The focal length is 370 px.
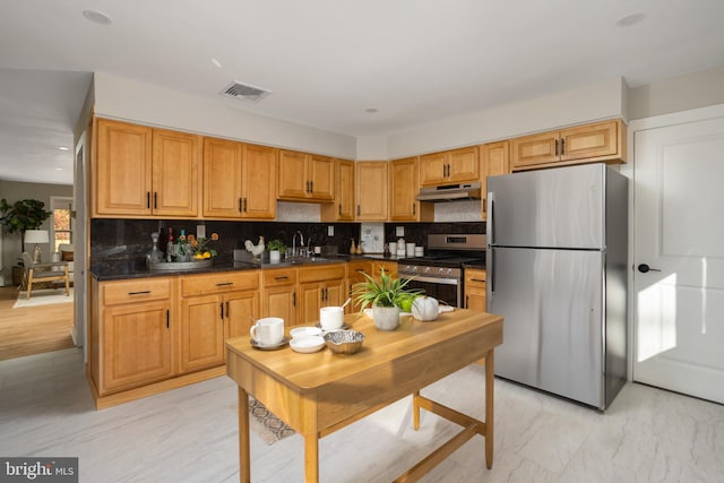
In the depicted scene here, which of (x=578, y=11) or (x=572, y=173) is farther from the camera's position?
(x=572, y=173)

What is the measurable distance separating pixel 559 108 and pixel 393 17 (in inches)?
74.2

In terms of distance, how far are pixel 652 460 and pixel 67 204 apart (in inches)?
462

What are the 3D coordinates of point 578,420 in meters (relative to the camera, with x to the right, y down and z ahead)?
(1.47, 1.22, 2.55)

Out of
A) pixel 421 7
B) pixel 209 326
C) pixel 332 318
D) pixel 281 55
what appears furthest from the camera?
pixel 209 326

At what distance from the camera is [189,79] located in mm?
3002

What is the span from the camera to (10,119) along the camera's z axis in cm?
410

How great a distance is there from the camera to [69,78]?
2.99m

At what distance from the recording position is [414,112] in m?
3.84

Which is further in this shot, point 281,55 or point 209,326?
point 209,326

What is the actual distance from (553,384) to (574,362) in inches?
9.6

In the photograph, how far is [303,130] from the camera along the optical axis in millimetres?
4223

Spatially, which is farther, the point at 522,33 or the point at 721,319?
the point at 721,319

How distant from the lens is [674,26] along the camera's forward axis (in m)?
2.23

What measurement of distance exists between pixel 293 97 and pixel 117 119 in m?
1.43

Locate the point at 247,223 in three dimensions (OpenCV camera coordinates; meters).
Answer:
(-1.27, -0.20, 4.14)

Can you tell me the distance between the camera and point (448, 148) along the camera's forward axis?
406cm

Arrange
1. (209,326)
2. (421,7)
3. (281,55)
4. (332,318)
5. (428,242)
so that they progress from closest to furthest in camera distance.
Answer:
(332,318)
(421,7)
(281,55)
(209,326)
(428,242)

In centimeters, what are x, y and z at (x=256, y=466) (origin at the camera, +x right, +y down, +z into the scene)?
(-58, 123, 205)

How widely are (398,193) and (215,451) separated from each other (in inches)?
129

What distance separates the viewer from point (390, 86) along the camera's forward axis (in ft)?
10.4

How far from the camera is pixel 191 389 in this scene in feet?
10.0

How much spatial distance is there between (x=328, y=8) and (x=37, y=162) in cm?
693
